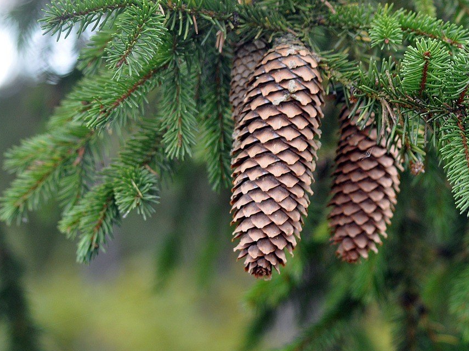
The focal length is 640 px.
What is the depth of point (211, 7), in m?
0.338
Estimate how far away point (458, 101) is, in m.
0.302
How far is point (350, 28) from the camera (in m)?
0.360
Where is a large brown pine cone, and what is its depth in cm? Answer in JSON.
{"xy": [275, 155], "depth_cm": 32.5}
